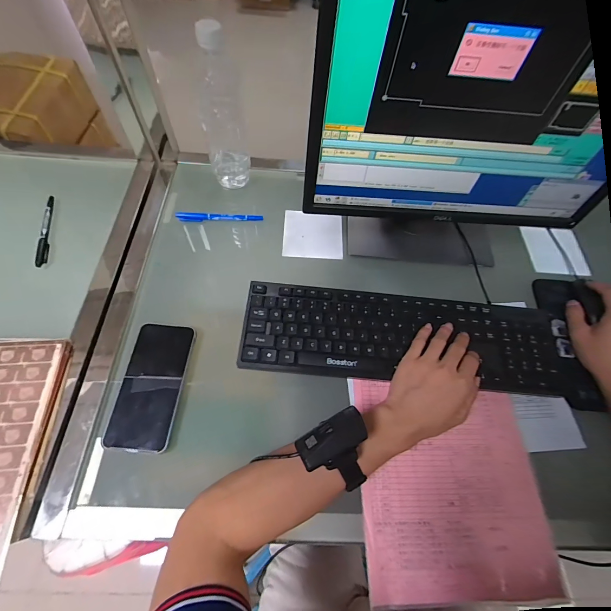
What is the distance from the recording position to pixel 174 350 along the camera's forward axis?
1.389ft

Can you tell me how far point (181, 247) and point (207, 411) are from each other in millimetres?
392

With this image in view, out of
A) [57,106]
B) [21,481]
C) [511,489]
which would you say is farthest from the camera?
[57,106]

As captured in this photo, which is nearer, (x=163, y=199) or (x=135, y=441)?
(x=135, y=441)

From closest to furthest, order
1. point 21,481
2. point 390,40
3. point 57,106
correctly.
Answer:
point 390,40 → point 21,481 → point 57,106

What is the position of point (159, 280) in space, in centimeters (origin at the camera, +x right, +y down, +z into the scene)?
(-22.6, -3.8, 49.5)

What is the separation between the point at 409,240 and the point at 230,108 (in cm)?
136.5

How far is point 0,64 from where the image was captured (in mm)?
1056

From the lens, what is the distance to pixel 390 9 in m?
0.27

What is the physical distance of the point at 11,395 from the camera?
380 millimetres

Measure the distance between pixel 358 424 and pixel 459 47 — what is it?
36.7 centimetres

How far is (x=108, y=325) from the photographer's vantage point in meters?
0.44

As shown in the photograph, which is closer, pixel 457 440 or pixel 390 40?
pixel 390 40

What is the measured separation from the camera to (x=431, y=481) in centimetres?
37.6

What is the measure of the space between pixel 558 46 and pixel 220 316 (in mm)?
734

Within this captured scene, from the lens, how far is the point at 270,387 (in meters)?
0.48

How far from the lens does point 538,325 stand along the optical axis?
47.2cm

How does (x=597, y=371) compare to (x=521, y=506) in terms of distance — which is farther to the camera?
(x=597, y=371)

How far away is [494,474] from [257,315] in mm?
354

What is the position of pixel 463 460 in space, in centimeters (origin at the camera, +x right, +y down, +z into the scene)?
(19.3, 18.9, 39.0)

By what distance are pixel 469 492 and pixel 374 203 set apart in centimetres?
37.8

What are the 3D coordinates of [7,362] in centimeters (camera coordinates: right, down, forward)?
(-37.1, 7.1, 39.7)

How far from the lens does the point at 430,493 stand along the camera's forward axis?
0.37 m
